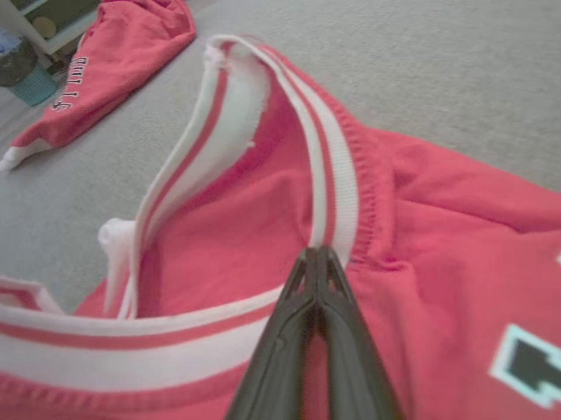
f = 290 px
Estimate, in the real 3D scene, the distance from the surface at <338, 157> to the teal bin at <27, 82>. 204.8 centimetres
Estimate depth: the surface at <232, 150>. 12.3 centimetres
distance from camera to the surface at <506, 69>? 13.7 centimetres
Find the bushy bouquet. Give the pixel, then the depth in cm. Not in this picture
